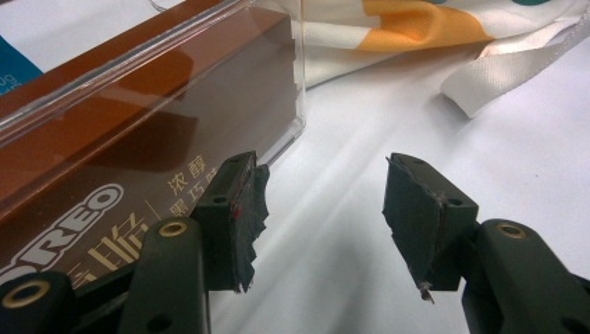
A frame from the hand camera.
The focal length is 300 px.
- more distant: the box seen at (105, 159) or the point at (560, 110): point at (560, 110)
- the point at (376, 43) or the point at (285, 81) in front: point at (285, 81)
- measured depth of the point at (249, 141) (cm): 13.1
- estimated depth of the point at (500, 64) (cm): 12.6
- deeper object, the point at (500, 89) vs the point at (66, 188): point at (500, 89)
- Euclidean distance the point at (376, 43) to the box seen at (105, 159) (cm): 14.0
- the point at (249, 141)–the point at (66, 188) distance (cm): 7.0
